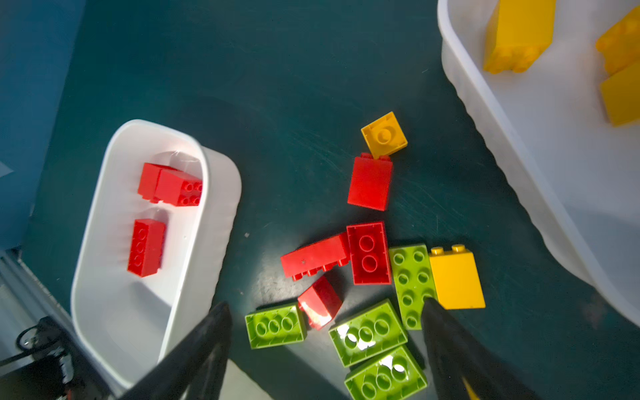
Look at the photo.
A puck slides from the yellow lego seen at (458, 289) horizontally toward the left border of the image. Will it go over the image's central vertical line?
yes
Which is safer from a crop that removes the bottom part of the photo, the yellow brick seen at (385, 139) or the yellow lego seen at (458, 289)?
the yellow brick
